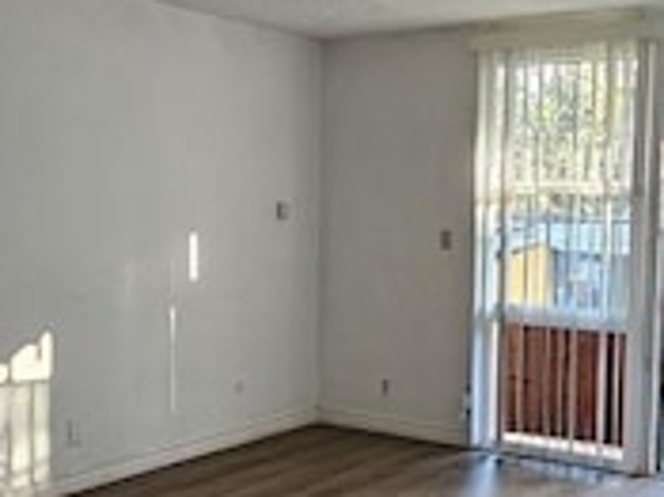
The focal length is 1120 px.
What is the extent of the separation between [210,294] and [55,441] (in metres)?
1.14

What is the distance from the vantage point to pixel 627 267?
16.6 feet

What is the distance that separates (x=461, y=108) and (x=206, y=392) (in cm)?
188

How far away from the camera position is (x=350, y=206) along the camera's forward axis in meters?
5.98

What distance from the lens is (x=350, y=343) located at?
6011mm

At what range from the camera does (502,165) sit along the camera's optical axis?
544 centimetres

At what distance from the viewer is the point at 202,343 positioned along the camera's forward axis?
538 cm

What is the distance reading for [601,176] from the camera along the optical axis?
514cm

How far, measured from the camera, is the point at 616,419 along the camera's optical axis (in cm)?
521

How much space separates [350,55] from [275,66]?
0.44 metres

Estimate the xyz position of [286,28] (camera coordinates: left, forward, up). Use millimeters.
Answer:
(229, 5683, 1110)

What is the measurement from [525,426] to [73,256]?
2383mm

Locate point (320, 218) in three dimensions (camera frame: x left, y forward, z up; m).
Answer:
(0.06, 6.09, 0.16)

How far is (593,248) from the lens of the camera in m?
5.18

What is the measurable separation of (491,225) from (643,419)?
46.2 inches

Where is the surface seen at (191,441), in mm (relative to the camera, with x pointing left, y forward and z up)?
(670, 5320, -930)

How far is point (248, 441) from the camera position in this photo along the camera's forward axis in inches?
221
